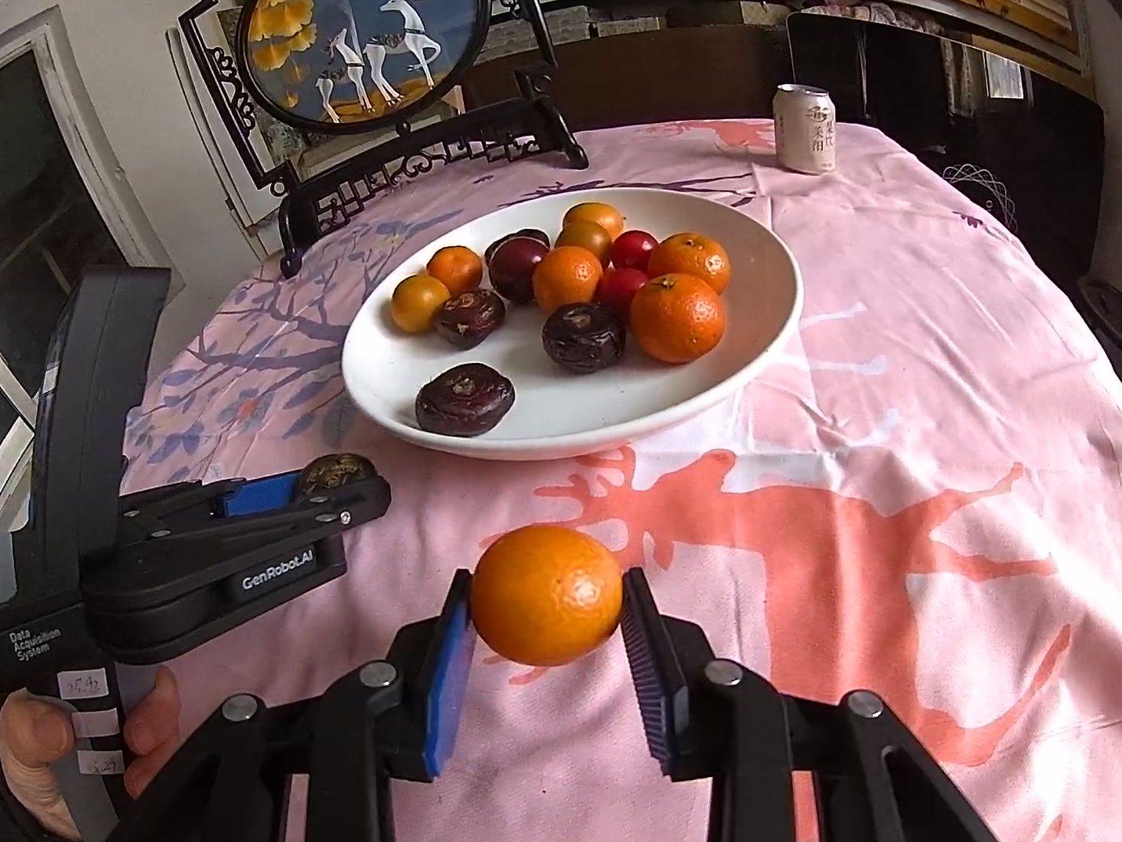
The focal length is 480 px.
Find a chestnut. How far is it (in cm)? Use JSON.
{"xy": [465, 400], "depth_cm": 20.4}
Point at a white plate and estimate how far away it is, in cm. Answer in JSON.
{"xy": [566, 414], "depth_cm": 21.7}
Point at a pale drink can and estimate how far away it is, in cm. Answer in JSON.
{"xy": [805, 113], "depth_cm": 32.0}
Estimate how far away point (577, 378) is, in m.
0.232
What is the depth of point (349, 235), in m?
0.508
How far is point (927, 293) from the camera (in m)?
0.219
